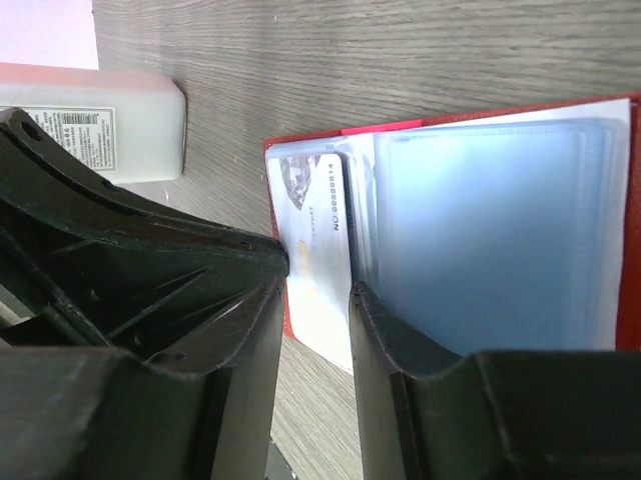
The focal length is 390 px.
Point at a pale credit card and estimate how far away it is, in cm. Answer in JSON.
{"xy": [305, 182], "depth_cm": 16.4}
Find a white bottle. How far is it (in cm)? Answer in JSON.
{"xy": [116, 120], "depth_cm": 26.8}
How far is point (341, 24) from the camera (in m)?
0.146
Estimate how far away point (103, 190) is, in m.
0.148
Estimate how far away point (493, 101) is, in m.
0.104
